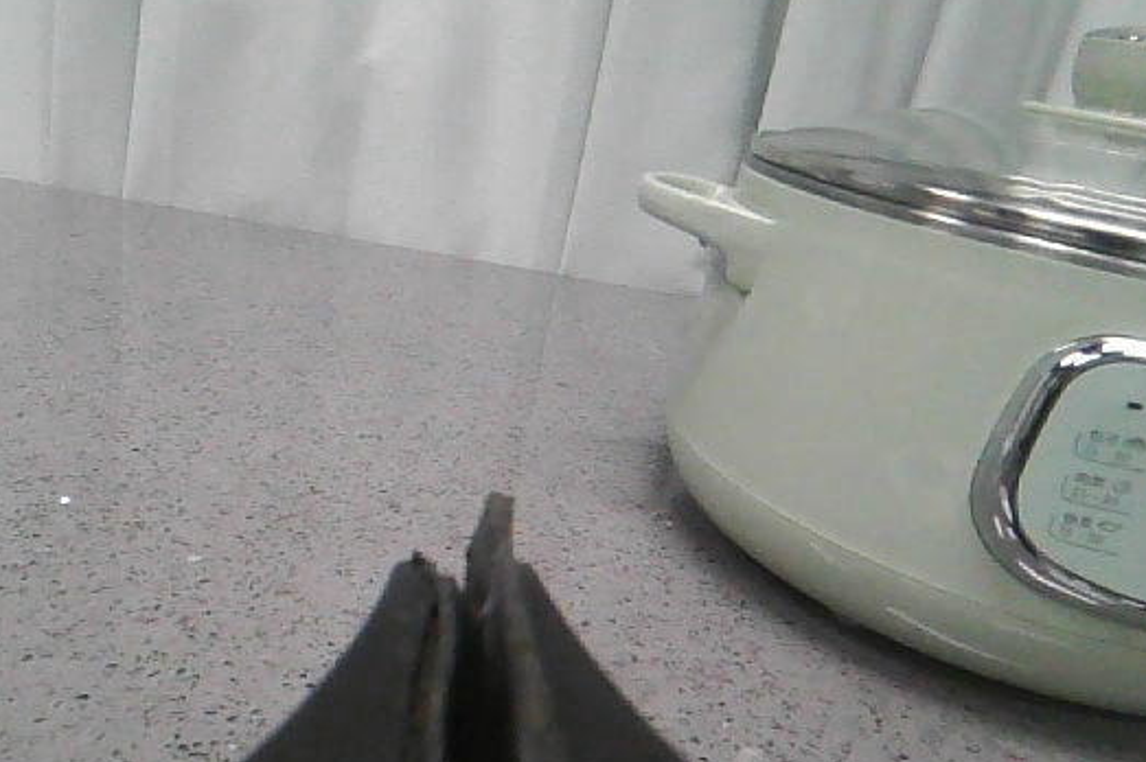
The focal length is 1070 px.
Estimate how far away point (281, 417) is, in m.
0.435
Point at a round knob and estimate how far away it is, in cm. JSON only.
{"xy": [1125, 71], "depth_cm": 34.7}
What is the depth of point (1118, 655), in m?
0.291
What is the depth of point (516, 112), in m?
0.749
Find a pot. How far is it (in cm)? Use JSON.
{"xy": [956, 421], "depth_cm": 29.3}
